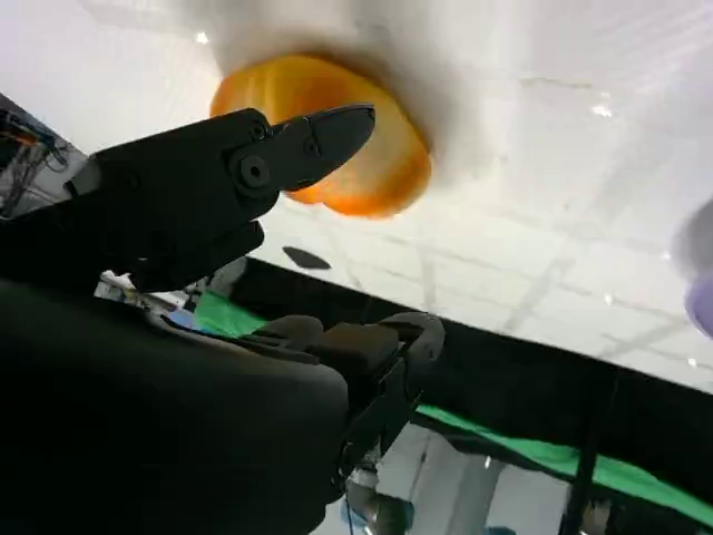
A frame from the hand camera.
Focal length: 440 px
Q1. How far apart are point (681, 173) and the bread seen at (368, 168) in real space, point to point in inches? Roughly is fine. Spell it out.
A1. five inches

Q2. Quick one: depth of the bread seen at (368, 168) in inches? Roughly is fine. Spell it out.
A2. seven inches

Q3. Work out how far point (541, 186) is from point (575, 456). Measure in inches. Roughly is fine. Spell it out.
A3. twenty-six inches

